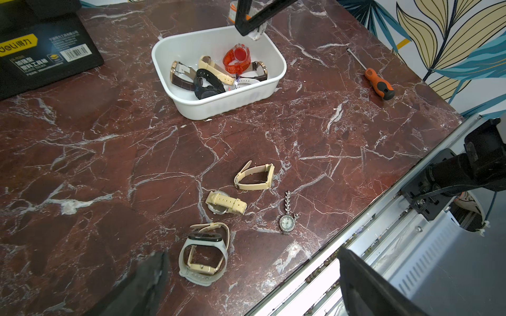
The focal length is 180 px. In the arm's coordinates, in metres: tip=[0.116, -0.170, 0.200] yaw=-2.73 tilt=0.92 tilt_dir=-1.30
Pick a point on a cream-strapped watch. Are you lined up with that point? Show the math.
Cream-strapped watch: pixel (266, 168)
Going straight down, the gripper lands at: (229, 250)
Gap right in the image ≈ 0.057 m
Gap up in the image ≈ 0.123 m
Image right, in the arm's axes = (cos(yaw), sin(yaw)) = (cos(-2.73), sin(-2.73)) = (-0.916, -0.400)
Image up, in the arm's axes = (-sin(yaw), cos(yaw)) = (0.400, -0.916)
Move = gap right × image right + gap up × image up = 0.057 × (-0.916, -0.400) + 0.123 × (0.400, -0.916) = (-0.003, -0.135) m
Target = tip + move = (0.116, -0.170) + (-0.003, -0.135) = (0.113, -0.305) m
Length of the move = √((-0.003)² + (-0.135)²) = 0.135 m
Lined up (within 0.02 m)? 0.135 ≥ 0.02, so no
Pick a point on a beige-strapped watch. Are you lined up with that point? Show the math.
Beige-strapped watch: pixel (224, 202)
Going straight down, the gripper lands at: (229, 250)
Gap right in the image ≈ -0.014 m
Gap up in the image ≈ 0.061 m
Image right, in the arm's axes = (cos(yaw), sin(yaw)) = (cos(-2.73), sin(-2.73)) = (-0.916, -0.400)
Image up, in the arm's axes = (-sin(yaw), cos(yaw)) = (0.400, -0.916)
Move = gap right × image right + gap up × image up = -0.014 × (-0.916, -0.400) + 0.061 × (0.400, -0.916) = (0.037, -0.050) m
Target = tip + move = (0.116, -0.170) + (0.037, -0.050) = (0.153, -0.220) m
Length of the move = √(0.037² + (-0.050)²) = 0.062 m
Lined up (within 0.02 m)? 0.062 ≥ 0.02, so no
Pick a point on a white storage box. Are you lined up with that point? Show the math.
White storage box: pixel (183, 47)
Going straight down, the gripper lands at: (229, 250)
Gap right in the image ≈ -0.117 m
Gap up in the image ≈ 0.357 m
Image right, in the arm's axes = (cos(yaw), sin(yaw)) = (cos(-2.73), sin(-2.73)) = (-0.916, -0.400)
Image up, in the arm's axes = (-sin(yaw), cos(yaw)) = (0.400, -0.916)
Move = gap right × image right + gap up × image up = -0.117 × (-0.916, -0.400) + 0.357 × (0.400, -0.916) = (0.250, -0.280) m
Target = tip + move = (0.116, -0.170) + (0.250, -0.280) = (0.366, -0.450) m
Length of the move = √(0.250² + (-0.280)²) = 0.375 m
Lined up (within 0.02 m)? 0.375 ≥ 0.02, so no
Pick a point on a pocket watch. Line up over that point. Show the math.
Pocket watch: pixel (287, 221)
Going straight down, the gripper lands at: (229, 250)
Gap right in the image ≈ 0.094 m
Gap up in the image ≈ 0.041 m
Image right, in the arm's axes = (cos(yaw), sin(yaw)) = (cos(-2.73), sin(-2.73)) = (-0.916, -0.400)
Image up, in the arm's axes = (-sin(yaw), cos(yaw)) = (0.400, -0.916)
Move = gap right × image right + gap up × image up = 0.094 × (-0.916, -0.400) + 0.041 × (0.400, -0.916) = (-0.070, -0.075) m
Target = tip + move = (0.116, -0.170) + (-0.070, -0.075) = (0.046, -0.245) m
Length of the move = √((-0.070)² + (-0.075)²) = 0.103 m
Lined up before the move (within 0.02 m)? 0.103 ≥ 0.02, so no
